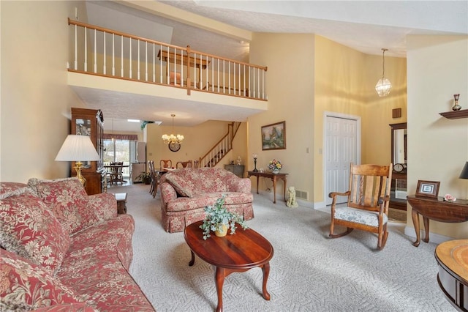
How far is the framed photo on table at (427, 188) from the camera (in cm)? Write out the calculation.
Edges: (416, 187), (439, 190)
Real span: about 28.8 cm
Span in the image = sqrt((439 - 416)^2 + (190 - 187)^2) = 23 px
Focal length: about 210 px
Distance from the camera = focal length * real span / span in the image = 210 * 28.8 / 23 = 263.0 cm
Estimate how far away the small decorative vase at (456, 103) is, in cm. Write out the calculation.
Edges: (455, 94), (457, 110)
Real span: about 20.2 cm
Span in the image = sqrt((457 - 455)^2 + (110 - 94)^2) = 16 px
Distance from the camera = focal length * real span / span in the image = 210 * 20.2 / 16 = 265.1 cm
